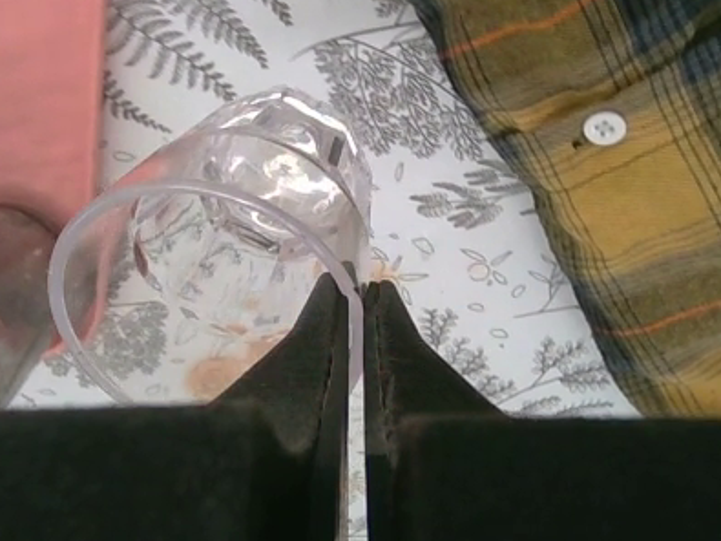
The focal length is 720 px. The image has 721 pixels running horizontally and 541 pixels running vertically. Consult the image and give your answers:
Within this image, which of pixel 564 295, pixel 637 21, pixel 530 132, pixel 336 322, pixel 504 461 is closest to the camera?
pixel 504 461

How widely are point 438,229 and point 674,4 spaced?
0.12 m

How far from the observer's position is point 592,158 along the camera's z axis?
222 mm

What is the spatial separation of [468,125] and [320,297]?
146mm

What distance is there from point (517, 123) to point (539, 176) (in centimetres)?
2.1

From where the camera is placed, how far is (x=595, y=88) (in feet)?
0.69

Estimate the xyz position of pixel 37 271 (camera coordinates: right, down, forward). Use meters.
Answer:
(-0.120, 0.000, 0.270)

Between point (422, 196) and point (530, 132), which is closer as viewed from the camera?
point (530, 132)

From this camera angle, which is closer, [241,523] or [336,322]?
[241,523]

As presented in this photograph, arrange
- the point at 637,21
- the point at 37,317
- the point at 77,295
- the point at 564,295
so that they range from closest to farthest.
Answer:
the point at 77,295, the point at 637,21, the point at 37,317, the point at 564,295

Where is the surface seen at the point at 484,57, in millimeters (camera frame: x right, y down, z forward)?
(38, -66, 216)

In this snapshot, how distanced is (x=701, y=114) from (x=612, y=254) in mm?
53

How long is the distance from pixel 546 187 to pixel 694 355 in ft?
0.28

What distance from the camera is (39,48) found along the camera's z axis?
0.26 meters

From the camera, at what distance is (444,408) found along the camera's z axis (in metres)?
0.08

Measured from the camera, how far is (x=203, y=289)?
6.97 inches

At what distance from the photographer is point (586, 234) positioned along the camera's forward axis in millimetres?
237

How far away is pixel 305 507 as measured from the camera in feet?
0.17

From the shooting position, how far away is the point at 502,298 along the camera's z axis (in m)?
0.29

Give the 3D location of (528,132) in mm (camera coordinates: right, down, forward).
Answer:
(53, -44, 223)

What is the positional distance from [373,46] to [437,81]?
0.03m

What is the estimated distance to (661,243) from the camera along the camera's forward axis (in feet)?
0.77

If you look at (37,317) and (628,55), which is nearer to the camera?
(628,55)
